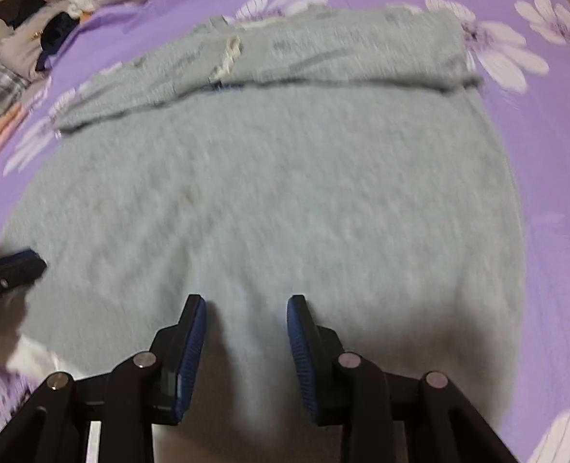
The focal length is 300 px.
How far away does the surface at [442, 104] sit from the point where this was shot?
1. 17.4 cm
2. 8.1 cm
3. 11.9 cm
1.

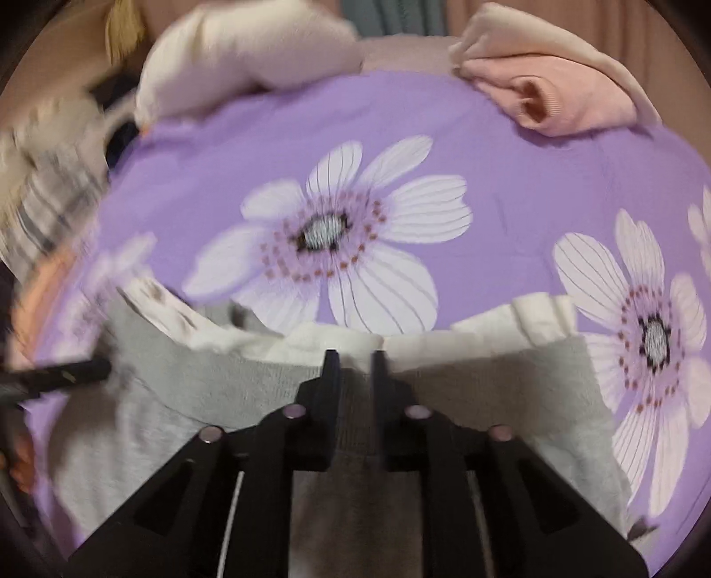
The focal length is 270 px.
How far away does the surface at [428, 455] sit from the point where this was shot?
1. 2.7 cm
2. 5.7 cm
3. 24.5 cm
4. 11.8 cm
2.

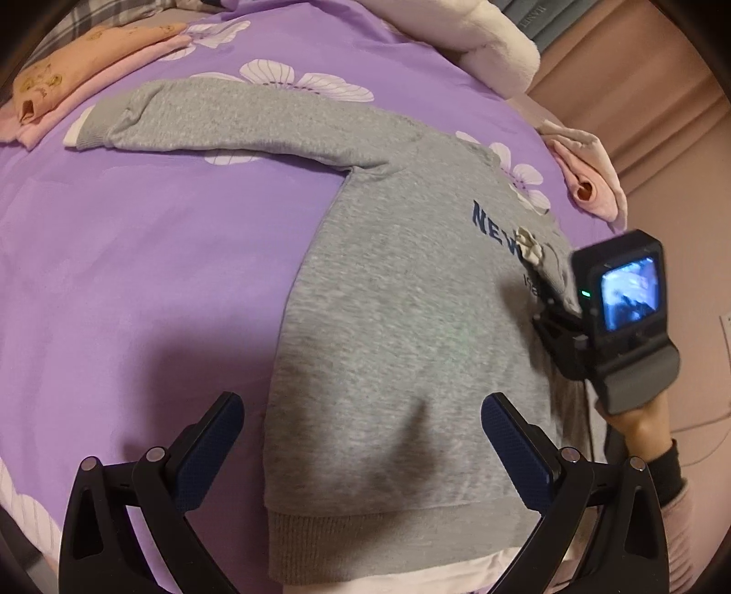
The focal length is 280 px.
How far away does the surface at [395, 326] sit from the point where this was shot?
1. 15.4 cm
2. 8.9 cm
1.

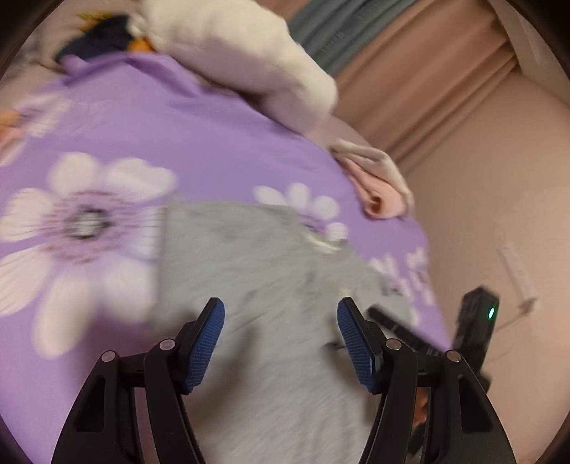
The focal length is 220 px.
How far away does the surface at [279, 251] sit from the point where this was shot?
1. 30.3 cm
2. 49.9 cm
1.

